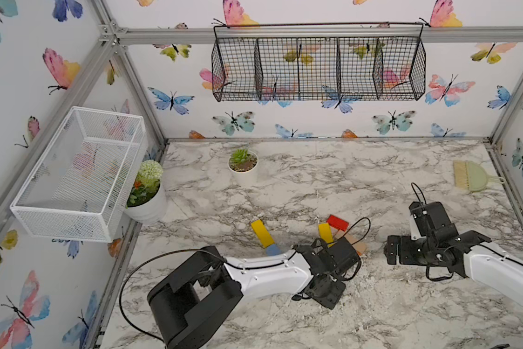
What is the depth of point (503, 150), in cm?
125.3
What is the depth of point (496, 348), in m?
0.682
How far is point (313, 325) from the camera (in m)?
0.843
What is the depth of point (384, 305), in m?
0.875
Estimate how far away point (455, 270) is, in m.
0.643
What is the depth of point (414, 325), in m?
0.844
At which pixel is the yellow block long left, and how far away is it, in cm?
(267, 240), 98.3 cm
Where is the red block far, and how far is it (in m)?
(336, 222), 1.032 m
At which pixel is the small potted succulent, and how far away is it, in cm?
(243, 163), 105.8 cm
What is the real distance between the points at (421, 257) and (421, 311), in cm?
18.9
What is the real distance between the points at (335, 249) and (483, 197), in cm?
61.1
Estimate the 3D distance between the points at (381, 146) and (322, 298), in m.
0.612
